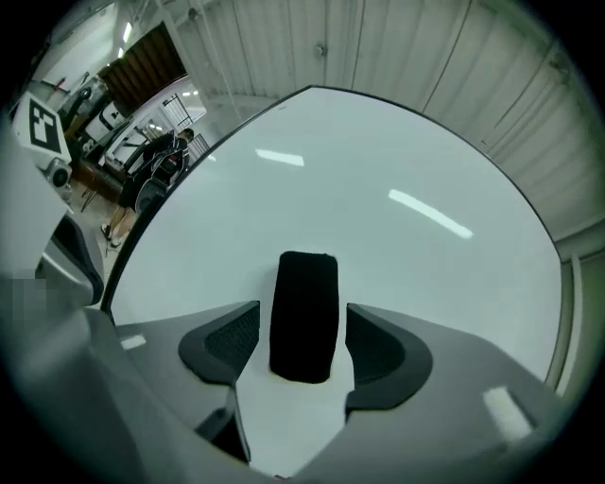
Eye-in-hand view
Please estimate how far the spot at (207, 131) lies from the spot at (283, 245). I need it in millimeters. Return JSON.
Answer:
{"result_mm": 3785}
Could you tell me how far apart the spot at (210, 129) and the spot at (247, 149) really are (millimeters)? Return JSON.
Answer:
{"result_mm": 3569}
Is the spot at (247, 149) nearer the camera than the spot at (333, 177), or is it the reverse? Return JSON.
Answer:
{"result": "spot at (333, 177)"}
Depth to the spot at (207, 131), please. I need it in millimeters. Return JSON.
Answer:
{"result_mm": 2305}
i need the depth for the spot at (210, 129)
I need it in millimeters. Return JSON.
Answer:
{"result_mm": 2286}
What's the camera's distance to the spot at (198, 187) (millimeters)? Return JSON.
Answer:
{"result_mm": 214}
